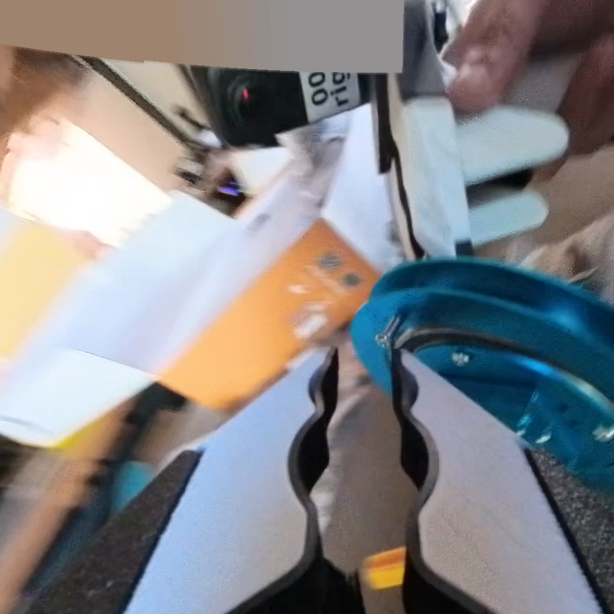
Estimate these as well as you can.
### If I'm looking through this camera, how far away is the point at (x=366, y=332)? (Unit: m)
roughly 0.165 m

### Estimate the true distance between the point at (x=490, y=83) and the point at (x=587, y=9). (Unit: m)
roughly 0.066 m

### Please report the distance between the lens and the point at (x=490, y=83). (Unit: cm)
roughly 17.7 cm

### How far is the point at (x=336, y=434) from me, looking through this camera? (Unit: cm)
roughly 34.3 cm

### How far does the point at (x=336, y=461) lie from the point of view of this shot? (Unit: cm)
roughly 32.0 cm

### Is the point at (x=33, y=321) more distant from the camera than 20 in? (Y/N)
Y

